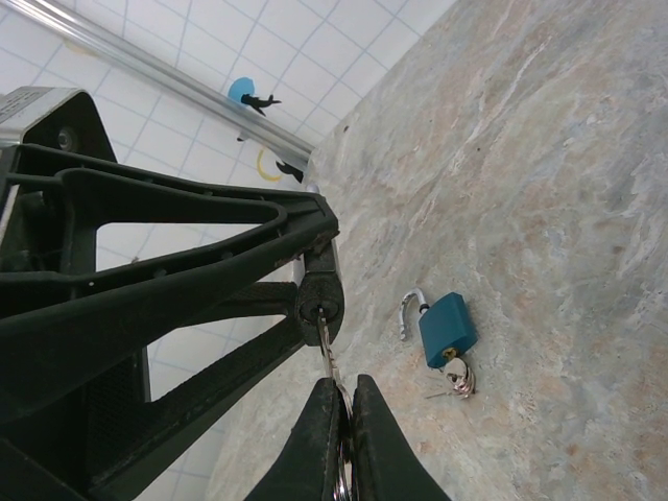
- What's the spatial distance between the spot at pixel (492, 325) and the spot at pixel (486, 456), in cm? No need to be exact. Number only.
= 7
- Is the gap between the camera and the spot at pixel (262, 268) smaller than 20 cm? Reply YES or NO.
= YES
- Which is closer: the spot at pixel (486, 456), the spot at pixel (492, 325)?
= spot at pixel (486, 456)
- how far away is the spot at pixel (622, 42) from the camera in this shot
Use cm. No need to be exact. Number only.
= 24
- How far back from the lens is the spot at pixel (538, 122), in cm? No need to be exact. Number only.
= 27
